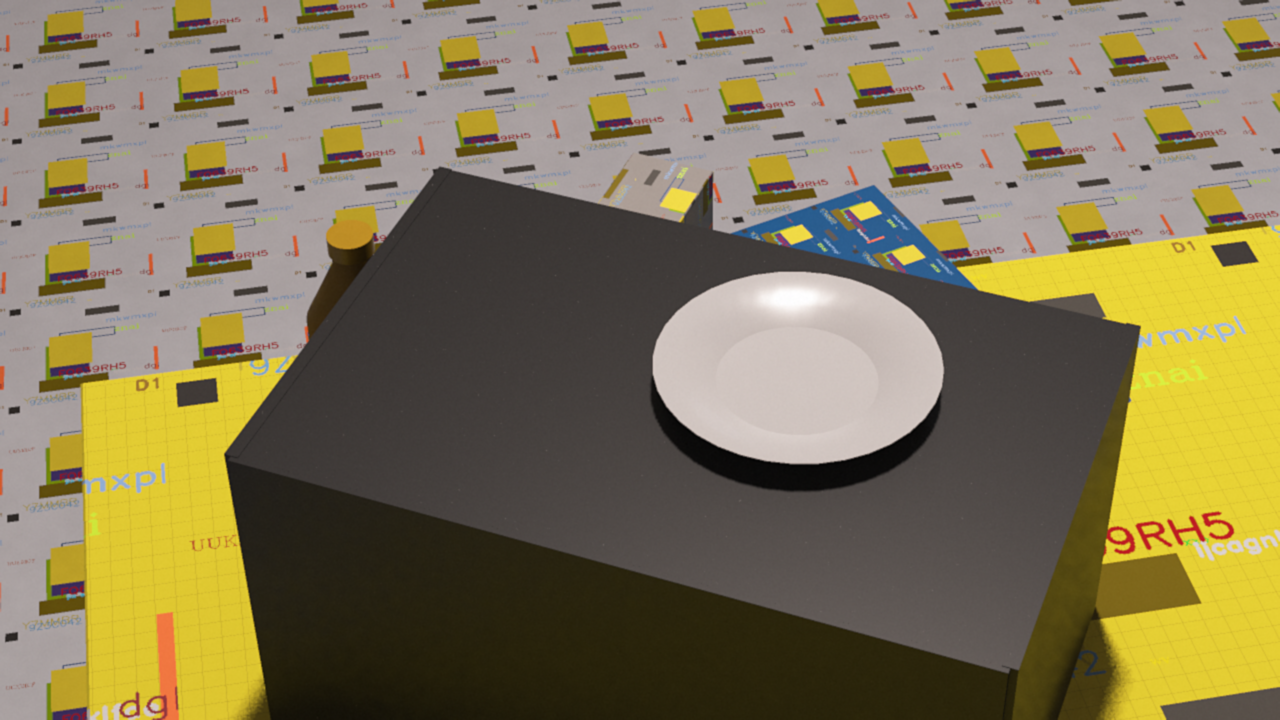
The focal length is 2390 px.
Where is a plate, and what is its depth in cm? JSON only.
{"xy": [798, 367], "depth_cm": 138.7}
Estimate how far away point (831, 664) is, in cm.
126.0
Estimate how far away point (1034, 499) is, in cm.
130.8
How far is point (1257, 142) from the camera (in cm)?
315.7
